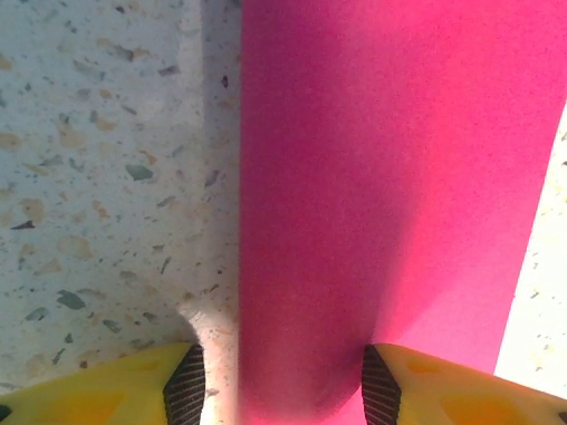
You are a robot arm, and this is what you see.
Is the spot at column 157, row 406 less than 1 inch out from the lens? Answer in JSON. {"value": false}
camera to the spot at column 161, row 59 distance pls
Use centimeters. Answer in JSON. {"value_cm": 7}
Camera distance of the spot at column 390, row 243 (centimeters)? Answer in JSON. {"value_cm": 9}
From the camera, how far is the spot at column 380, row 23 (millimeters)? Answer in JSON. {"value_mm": 74}
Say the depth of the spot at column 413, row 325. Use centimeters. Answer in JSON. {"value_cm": 11}
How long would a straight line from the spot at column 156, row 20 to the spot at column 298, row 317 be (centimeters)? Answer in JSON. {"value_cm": 6}
